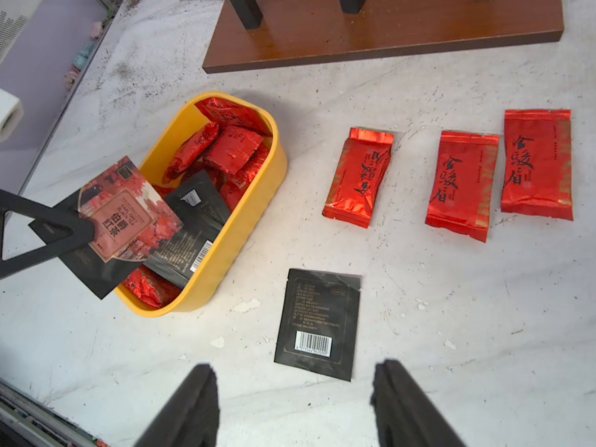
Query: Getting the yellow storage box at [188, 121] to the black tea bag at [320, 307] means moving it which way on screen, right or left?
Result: right
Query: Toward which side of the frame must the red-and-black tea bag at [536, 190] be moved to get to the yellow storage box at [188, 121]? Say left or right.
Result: left
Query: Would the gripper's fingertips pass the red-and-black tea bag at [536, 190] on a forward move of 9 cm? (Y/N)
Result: N.
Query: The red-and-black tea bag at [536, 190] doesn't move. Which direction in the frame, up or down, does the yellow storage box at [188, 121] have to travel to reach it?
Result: down
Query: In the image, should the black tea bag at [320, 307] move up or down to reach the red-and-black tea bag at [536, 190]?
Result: up
